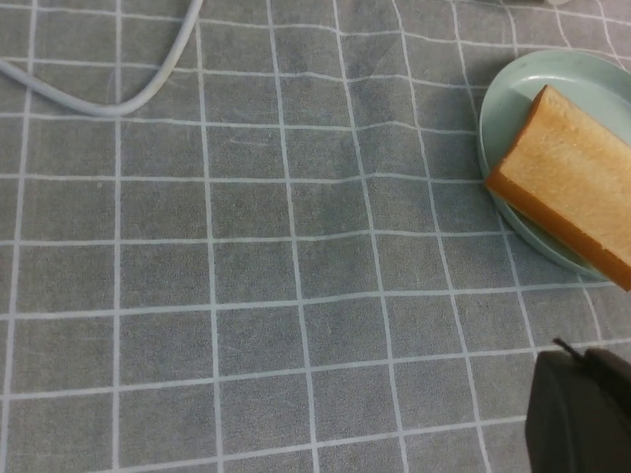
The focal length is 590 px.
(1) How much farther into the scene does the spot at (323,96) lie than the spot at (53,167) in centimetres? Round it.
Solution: 7 cm.
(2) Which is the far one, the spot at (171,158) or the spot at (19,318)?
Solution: The spot at (171,158).
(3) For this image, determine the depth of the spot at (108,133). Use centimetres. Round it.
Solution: 34 cm.
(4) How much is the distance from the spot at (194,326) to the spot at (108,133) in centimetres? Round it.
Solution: 12 cm.
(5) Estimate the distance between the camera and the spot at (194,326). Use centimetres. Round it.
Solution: 31 cm.
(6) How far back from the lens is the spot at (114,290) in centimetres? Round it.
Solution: 31 cm.
